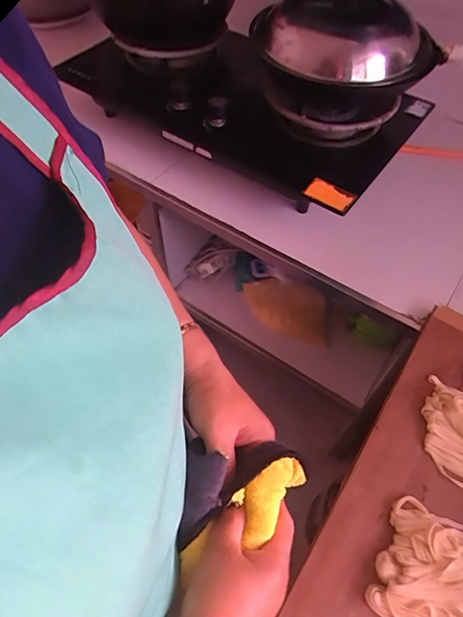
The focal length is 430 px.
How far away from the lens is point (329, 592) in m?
0.459

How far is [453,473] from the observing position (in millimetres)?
532

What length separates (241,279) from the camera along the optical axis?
1171 millimetres

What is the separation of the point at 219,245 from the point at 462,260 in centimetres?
61.0

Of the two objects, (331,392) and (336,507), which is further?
(331,392)

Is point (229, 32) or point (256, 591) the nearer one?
point (256, 591)

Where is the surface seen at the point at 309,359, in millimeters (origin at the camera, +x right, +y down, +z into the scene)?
(191, 126, 1048)

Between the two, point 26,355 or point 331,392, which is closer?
point 26,355

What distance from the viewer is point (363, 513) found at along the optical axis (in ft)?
1.646

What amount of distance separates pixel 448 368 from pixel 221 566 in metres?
0.468

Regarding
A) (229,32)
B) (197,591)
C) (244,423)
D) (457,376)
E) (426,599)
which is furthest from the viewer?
(229,32)

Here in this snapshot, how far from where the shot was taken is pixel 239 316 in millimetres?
1161

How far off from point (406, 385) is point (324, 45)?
580 mm

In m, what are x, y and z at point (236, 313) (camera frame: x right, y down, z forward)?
(0.013, 0.015, 1.167)

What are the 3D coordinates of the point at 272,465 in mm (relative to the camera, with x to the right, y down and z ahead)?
(31, 120, 328)

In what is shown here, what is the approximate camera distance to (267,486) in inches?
12.93

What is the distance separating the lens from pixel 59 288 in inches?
5.84

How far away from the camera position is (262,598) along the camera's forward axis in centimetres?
28.6

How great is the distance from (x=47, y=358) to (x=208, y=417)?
0.653 feet

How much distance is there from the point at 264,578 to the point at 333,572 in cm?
22.3

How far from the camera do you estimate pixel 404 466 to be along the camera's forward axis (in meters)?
0.535

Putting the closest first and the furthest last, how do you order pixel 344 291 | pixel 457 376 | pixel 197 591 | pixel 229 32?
pixel 197 591 → pixel 457 376 → pixel 344 291 → pixel 229 32

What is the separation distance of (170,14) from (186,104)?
163 mm
